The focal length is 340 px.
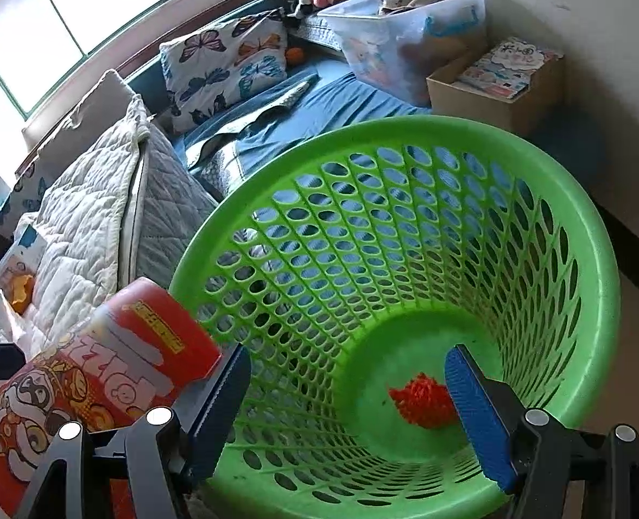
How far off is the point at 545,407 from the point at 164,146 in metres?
0.54

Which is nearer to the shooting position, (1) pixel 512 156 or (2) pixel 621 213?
(1) pixel 512 156

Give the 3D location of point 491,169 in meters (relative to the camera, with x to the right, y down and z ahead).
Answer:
(0.118, -0.064, 0.205)

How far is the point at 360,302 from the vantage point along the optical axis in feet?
1.24

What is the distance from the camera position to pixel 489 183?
0.21 m

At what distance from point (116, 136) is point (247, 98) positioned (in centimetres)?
91.6

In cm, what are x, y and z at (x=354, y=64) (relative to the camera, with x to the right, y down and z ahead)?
(9.6, -59.3, 89.1)

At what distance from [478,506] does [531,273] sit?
7.22 inches

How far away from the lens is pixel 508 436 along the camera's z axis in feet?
0.21

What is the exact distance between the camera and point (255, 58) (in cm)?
123.6

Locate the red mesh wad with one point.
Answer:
[424,401]

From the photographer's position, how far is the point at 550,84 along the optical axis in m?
0.49

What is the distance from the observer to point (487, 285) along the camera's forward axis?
288 millimetres

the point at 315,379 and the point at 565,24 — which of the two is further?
the point at 565,24

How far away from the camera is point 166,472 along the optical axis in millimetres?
56

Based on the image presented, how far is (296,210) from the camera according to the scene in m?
0.29

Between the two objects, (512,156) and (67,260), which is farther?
(67,260)

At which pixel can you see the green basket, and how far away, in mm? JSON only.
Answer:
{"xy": [589, 260], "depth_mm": 125}

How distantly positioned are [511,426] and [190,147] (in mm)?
1313
